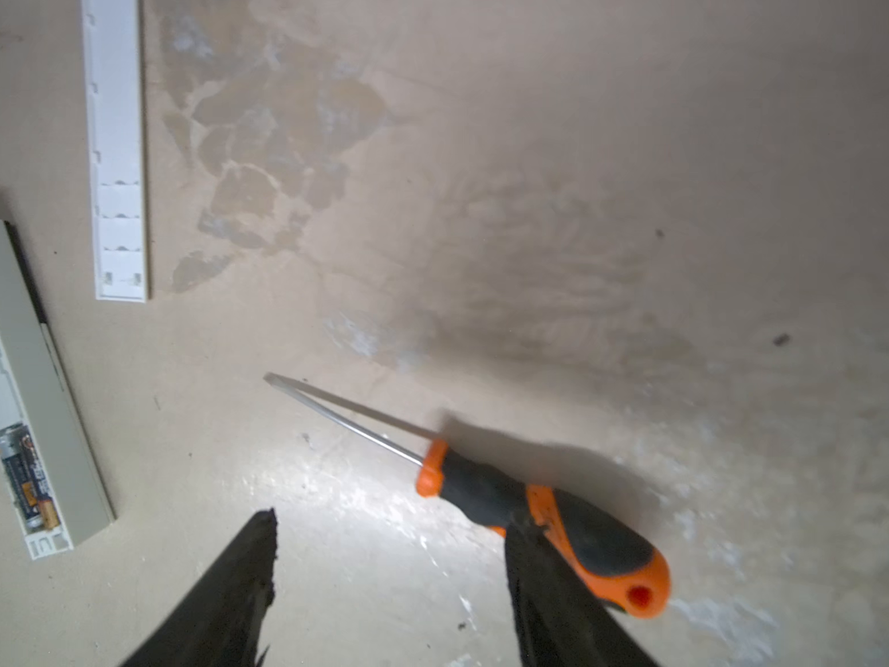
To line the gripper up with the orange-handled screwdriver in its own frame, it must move 2 centimeters down.
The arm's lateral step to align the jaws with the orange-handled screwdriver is 7 centimeters to the right.
